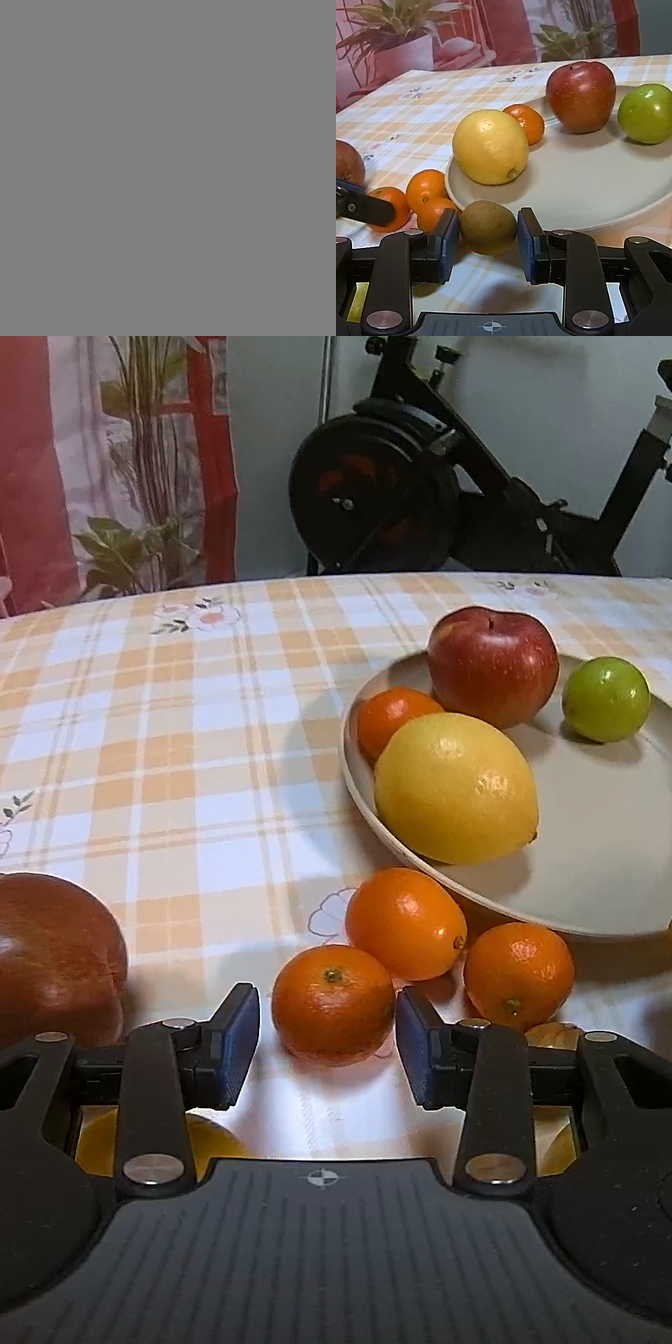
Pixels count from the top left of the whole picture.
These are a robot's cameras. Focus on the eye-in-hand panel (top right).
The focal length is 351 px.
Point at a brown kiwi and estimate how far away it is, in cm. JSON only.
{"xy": [488, 227], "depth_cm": 13.3}
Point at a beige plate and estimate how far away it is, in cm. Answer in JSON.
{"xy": [659, 183], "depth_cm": 20.9}
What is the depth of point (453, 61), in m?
0.832
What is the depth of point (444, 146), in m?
0.365
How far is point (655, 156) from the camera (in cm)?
23.4
